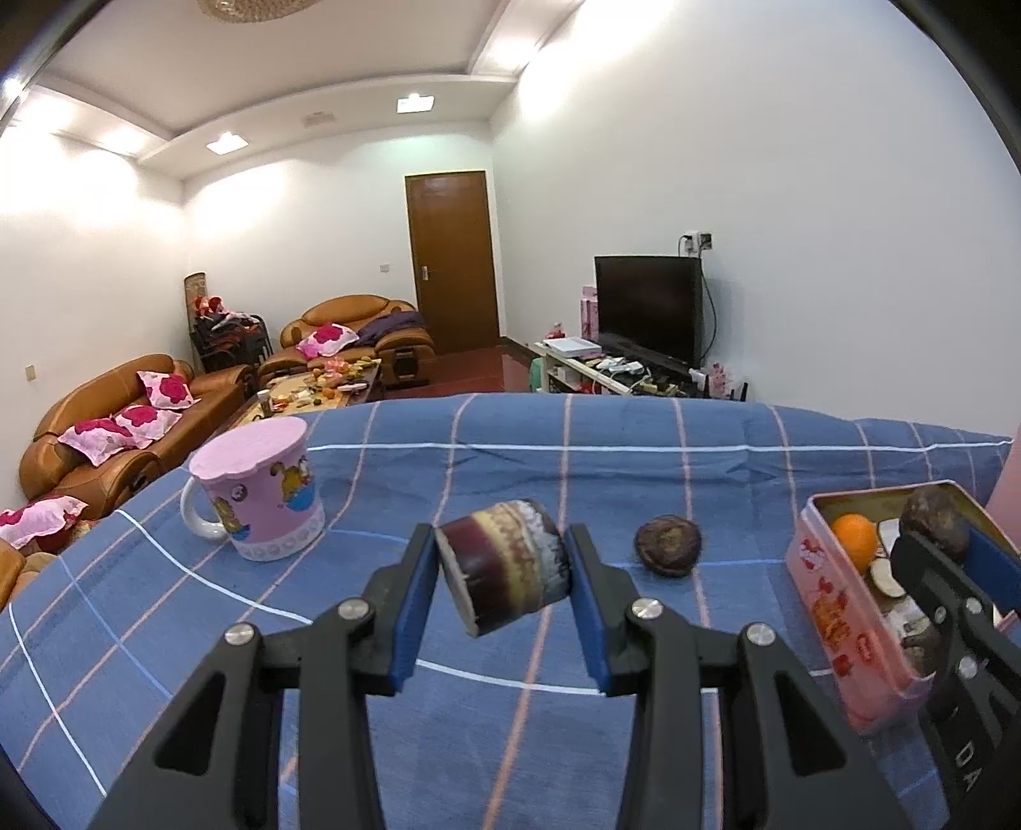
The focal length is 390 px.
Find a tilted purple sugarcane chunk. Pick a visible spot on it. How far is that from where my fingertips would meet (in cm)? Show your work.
Where the fingertips would meet: at (498, 538), depth ≈ 13.1 cm
Tilted purple sugarcane chunk: at (503, 564), depth ≈ 9.4 cm
Forward = object depth - fingertip depth = 9.4 - 13.1 = -3.7 cm
Right of the fingertips ≈ 0.1 cm
Down from the fingertips ≈ -0.3 cm
Total distance = √(forward² + right² + down²) = √((-3.7)² + 0.1² + (-0.3)²) = 3.7 cm
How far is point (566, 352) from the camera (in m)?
2.026
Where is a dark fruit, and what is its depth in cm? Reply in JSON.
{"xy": [667, 545], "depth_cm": 21.1}
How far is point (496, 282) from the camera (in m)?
4.182
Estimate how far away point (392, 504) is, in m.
0.303
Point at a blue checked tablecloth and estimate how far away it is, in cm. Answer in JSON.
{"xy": [638, 460], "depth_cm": 27.2}
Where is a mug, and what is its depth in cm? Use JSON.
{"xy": [261, 498], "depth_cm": 23.0}
